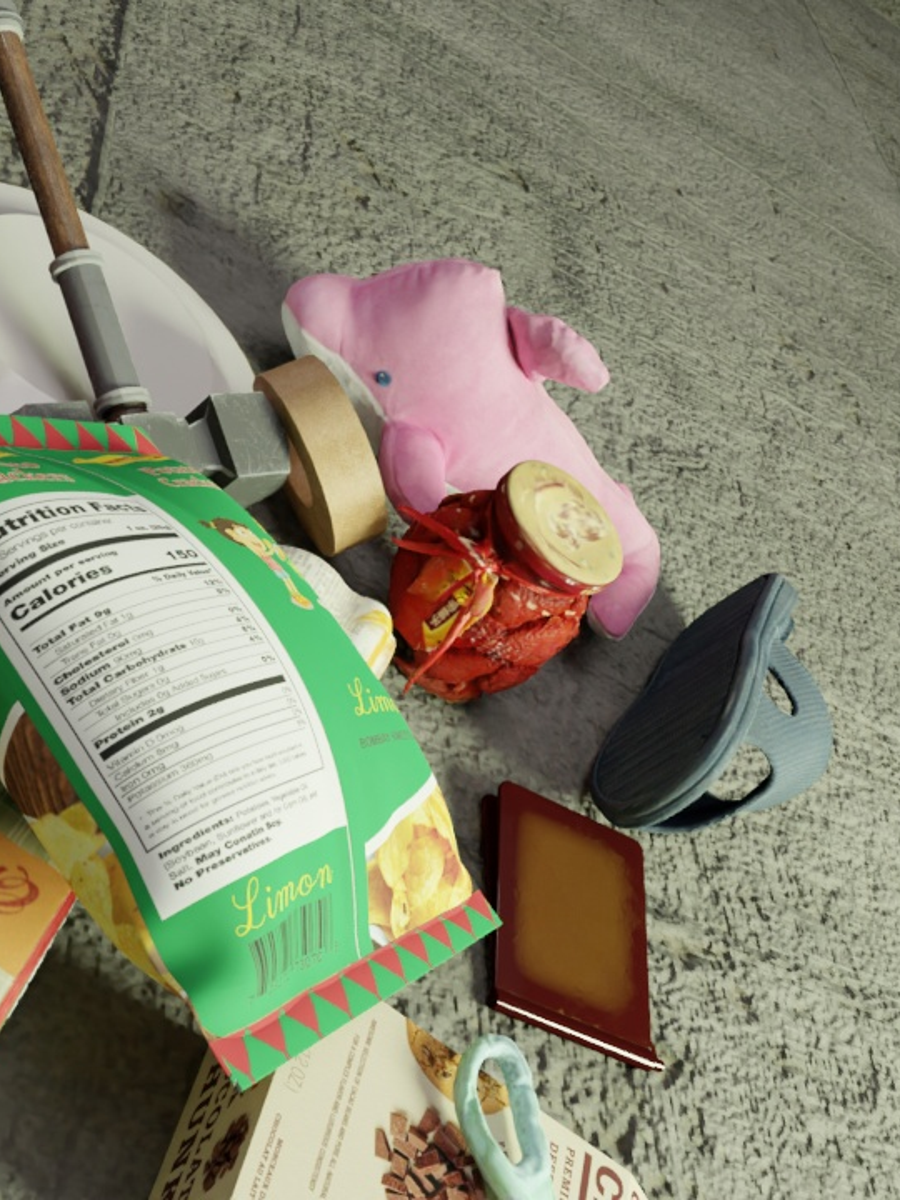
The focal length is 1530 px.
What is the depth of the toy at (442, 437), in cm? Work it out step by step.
Endpoints: (289, 288), (659, 570)
Actual size ≈ 25.2 cm
Size in pixels = sqrt((659 - 289)^2 + (570 - 288)^2) = 465 px
Depth = focal length * actual size / size in pixels = 1530 * 25.2 / 465 = 82.9 cm
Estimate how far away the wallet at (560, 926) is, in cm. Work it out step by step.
Endpoints: (502, 784), (659, 1070)
Actual size ≈ 14.7 cm
Size in pixels = sqrt((659 - 502)^2 + (1070 - 784)^2) = 326 px
Depth = focal length * actual size / size in pixels = 1530 * 14.7 / 326 = 69.0 cm
